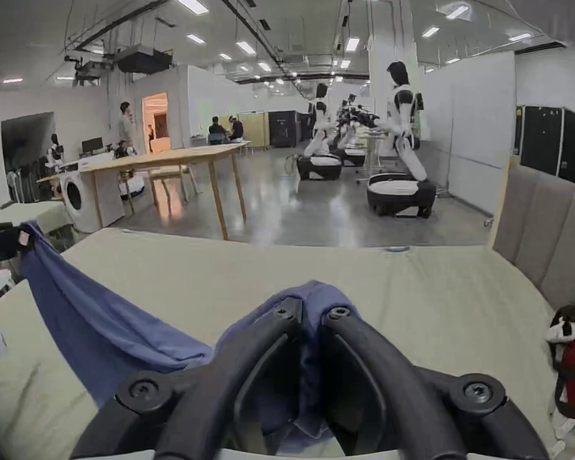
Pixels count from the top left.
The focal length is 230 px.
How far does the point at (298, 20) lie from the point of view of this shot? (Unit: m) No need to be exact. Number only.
5.6

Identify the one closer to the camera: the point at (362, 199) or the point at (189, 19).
point at (362, 199)

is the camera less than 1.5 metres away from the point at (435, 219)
No.

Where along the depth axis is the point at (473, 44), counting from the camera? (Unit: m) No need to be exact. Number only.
4.3

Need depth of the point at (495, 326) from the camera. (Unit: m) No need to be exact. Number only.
0.4

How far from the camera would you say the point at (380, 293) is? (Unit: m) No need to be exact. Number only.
0.6

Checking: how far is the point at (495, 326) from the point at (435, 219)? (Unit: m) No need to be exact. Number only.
1.9

